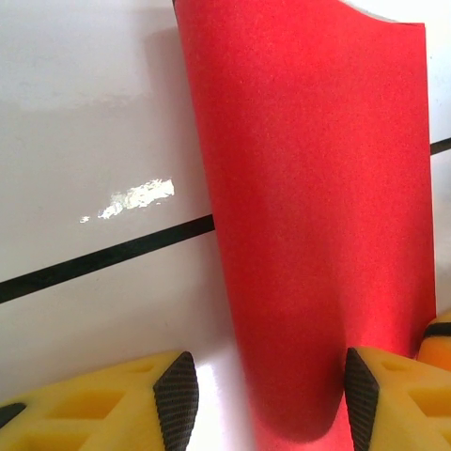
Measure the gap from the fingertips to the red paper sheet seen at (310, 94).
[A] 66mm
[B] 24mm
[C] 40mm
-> A
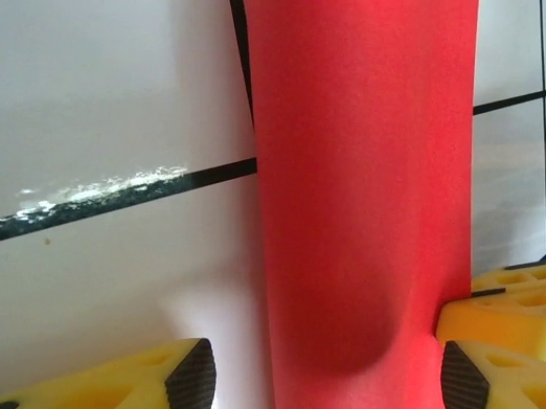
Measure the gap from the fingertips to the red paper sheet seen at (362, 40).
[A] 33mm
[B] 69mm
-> B
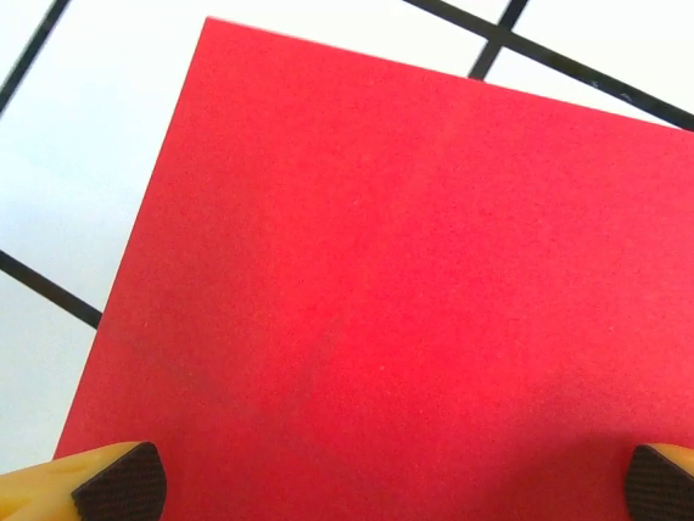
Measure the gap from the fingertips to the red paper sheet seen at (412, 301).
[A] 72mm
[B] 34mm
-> B
